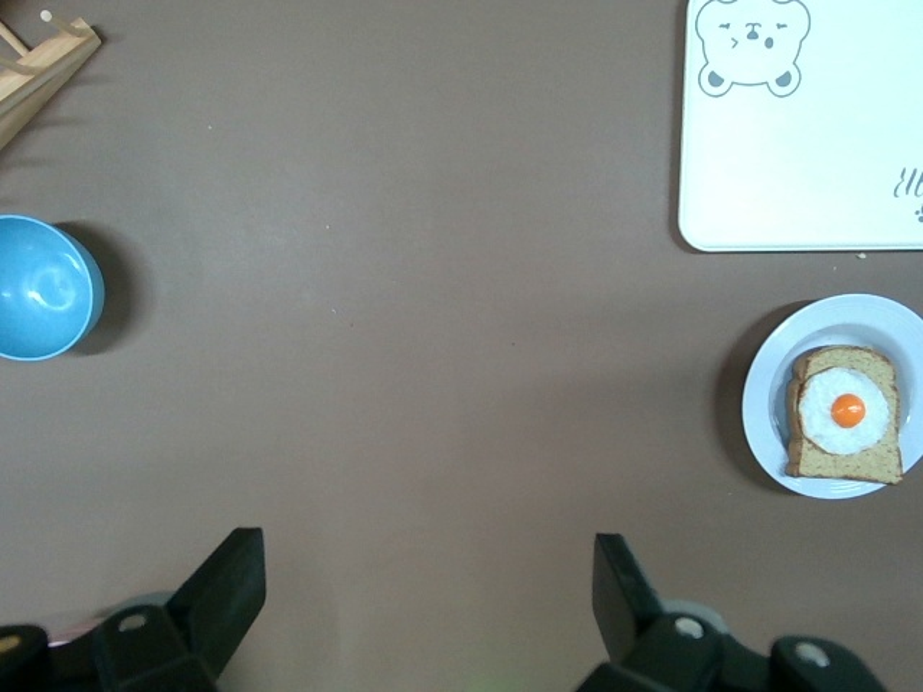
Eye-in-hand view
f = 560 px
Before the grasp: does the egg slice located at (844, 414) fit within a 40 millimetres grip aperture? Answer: No
